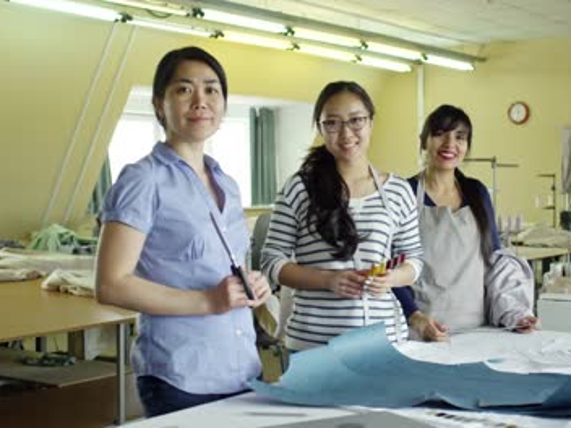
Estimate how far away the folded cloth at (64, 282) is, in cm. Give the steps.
Endpoints: (41, 282), (94, 283)
Real span ~ 24.0 cm
Span in the image = sqrt((94 - 41)**2 + (283 - 282)**2) = 53 px
Focal length ~ 840 px
Distance from the camera = focal length * real span / span in the image = 840 * 24.0 / 53 = 380.4 cm
